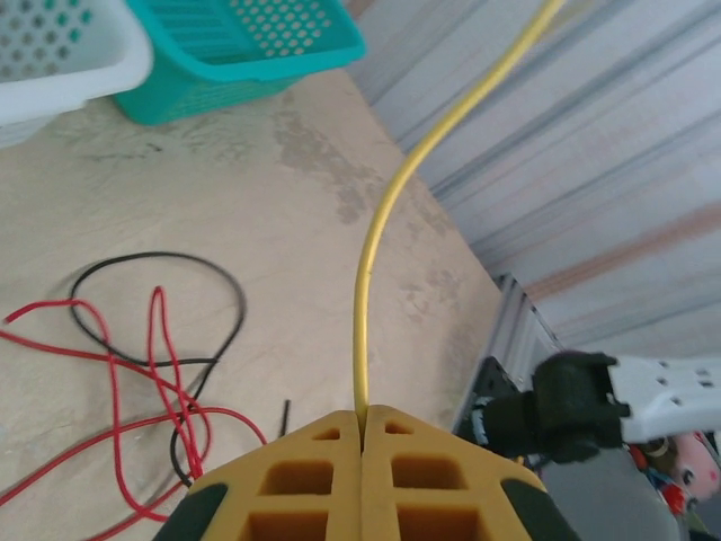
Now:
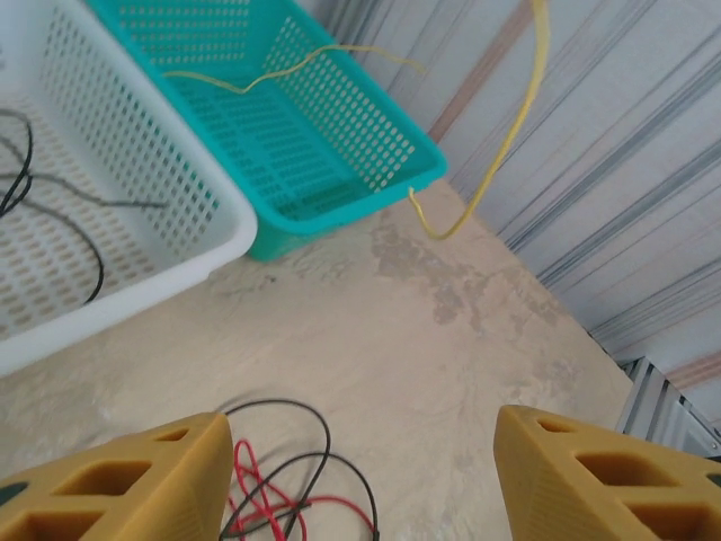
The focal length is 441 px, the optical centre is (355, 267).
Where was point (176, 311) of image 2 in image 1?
[21, 169]
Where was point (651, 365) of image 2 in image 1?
[514, 280]
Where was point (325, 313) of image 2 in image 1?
[222, 197]
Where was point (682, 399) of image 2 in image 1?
[533, 309]
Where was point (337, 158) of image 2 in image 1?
[234, 21]
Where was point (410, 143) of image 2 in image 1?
[326, 16]
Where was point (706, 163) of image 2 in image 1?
[591, 94]
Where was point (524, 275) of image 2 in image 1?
[419, 186]
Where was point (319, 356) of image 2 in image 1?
[216, 244]
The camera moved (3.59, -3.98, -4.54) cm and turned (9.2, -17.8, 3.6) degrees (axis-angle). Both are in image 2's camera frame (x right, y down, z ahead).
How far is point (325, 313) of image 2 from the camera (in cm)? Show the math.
Same point in image 1: (222, 197)
Lens distortion: small
Corrected for the turn = (222, 197) rotated by (-9.2, 17.8, -3.6) degrees = (362, 274)
Parallax in y = 274 - 313 = -39 px
Pixels from centre = 274 - 267 = 7 px
Depth = (focal length · move down - pixels from centre · move ahead) / parallax = (441 · (-3.98) - 7 · (-4.54)) / (-39) = (-1755.18 - (-31.78)) / (-39) = -1723.4 / (-39) = 44.2 cm
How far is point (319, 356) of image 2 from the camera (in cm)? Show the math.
Same point in image 1: (216, 244)
Lens distortion: small
Corrected for the turn = (216, 244) rotated by (-9.2, 17.8, -3.6) degrees = (358, 319)
Parallax in x = 358 - 319 = 39 px
Pixels from centre = 358 - 355 = 3 px
Depth = (focal length · move right - pixels from centre · move ahead) / parallax = (441 · 3.59 - 3 · (-4.54)) / 39 = (1583.19 - (-13.62)) / 39 = 1596.81 / 39 = 40.9 cm
